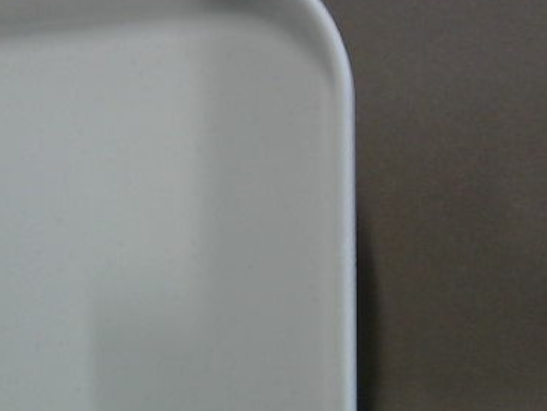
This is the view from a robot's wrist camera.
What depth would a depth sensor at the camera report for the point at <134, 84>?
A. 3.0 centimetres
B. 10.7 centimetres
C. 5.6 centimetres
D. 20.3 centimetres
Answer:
D.
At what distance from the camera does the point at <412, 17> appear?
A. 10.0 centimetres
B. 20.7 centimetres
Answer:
B.
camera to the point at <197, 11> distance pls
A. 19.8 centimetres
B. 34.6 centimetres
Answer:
A.
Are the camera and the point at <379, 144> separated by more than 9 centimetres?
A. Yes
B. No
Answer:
A.
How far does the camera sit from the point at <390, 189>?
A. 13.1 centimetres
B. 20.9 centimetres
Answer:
B.
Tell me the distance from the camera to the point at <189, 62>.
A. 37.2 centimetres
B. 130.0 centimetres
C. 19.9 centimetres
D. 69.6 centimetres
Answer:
C.
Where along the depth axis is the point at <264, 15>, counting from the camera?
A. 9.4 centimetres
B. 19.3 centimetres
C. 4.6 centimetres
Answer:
B.
